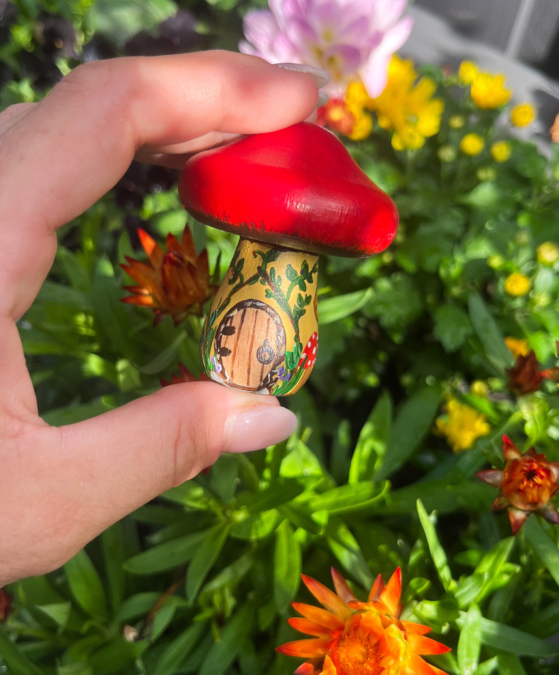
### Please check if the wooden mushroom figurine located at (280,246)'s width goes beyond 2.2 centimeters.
yes

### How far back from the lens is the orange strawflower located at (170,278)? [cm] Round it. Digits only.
18

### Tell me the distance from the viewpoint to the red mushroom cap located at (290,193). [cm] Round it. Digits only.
14

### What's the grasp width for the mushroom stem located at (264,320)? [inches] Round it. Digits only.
1

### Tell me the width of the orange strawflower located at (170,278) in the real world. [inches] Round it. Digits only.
1

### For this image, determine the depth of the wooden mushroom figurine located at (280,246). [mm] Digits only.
162

